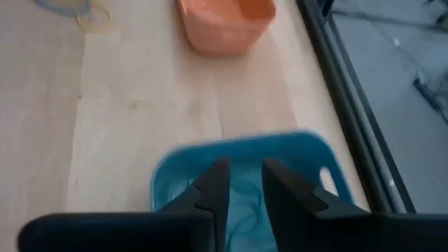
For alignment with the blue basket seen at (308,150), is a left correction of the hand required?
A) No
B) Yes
A)
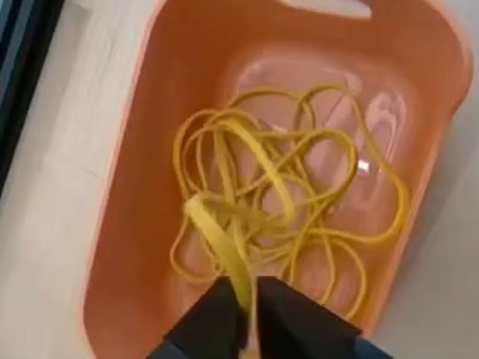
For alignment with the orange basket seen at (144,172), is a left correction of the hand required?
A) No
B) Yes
B)
